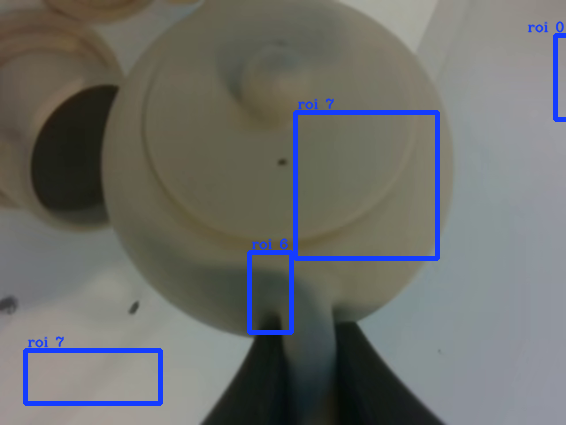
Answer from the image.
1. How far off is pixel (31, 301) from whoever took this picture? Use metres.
~0.250 m
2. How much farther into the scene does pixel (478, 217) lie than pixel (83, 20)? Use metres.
~0.247 m
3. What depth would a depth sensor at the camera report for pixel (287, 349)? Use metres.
~0.101 m
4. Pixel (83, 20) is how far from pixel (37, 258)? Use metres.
~0.106 m
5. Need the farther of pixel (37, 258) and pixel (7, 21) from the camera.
pixel (37, 258)
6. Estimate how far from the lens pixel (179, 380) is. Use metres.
~0.380 m
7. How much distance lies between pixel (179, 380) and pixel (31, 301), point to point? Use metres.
~0.157 m
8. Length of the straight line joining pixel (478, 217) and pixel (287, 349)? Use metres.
~0.384 m
